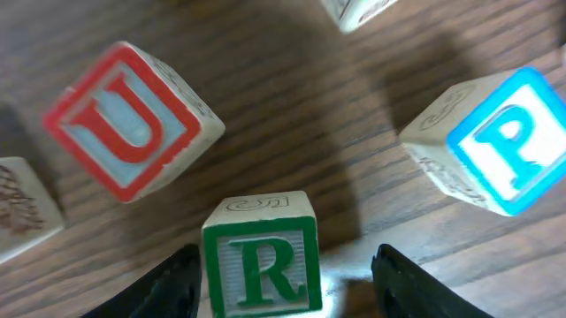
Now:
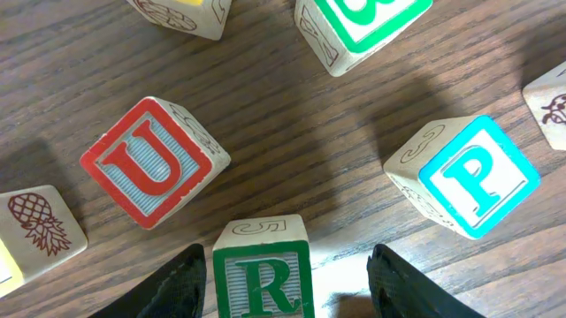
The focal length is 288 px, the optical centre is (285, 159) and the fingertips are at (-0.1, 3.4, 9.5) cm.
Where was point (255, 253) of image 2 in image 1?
[253, 231]
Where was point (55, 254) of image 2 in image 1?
[23, 234]
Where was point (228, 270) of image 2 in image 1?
[221, 251]
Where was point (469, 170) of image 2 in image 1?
[506, 134]
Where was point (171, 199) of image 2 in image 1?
[152, 167]
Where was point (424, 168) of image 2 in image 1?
[453, 131]
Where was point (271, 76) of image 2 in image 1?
[271, 31]
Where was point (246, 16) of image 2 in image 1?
out of view
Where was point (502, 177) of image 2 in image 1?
[547, 142]
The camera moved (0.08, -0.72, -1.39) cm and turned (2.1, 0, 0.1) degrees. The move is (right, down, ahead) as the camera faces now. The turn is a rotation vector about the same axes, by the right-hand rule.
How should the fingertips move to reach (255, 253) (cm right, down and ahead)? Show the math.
Same point in image 1: (253, 231)
Lens distortion: small
Without the rotation = (253, 231) rotated by (-2.1, 0, -0.1) degrees = (253, 242)
Parallax in y = 242 - 253 = -11 px
Pixels from centre = 242 - 159 = 83 px
Depth = (focal length * move down - pixels from centre * move ahead) / parallax = (288 * (-0.72) - 83 * (-1.39)) / (-11) = (-207.36 - (-115.37)) / (-11) = -91.99 / (-11) = 8.4 cm
Right of the camera = (x - centre x) * depth / focal length = (255 - 285) * 8.4 / 288 = -0.9 cm
Down from the camera = (y - centre y) * depth / focal length = (253 - 159) * 8.4 / 288 = 2.7 cm
Offset = (right, down, depth) - fingertips = (-0.9, 2.7, 8.4) - (-0.1, 3.4, 9.5) = (-0.8, -0.7, -1.1) cm
Between the fingers? maybe
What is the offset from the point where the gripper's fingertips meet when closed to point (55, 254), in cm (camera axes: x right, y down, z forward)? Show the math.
Same point in image 1: (23, 234)
Lens distortion: small
Without the rotation = (23, 234) rotated by (-2.1, 0, -0.1) degrees = (20, 246)
Parallax in x = 20 - 55 = -35 px
Pixels from centre = 20 - 285 = -265 px
Depth = (focal length * move right - pixels from centre * move ahead) / parallax = (288 * 0.08 - (-265) * (-1.39)) / (-35) = (23.04 - 368.35) / (-35) = -345.31 / (-35) = 9.9 cm
Right of the camera = (x - centre x) * depth / focal length = (55 - 285) * 9.9 / 288 = -7.9 cm
Down from the camera = (y - centre y) * depth / focal length = (254 - 159) * 9.9 / 288 = 3.3 cm
Offset = (right, down, depth) - fingertips = (-7.9, 3.3, 9.9) - (-0.1, 3.4, 9.5) = (-7.8, -0.1, 0.4) cm
Between the fingers? no
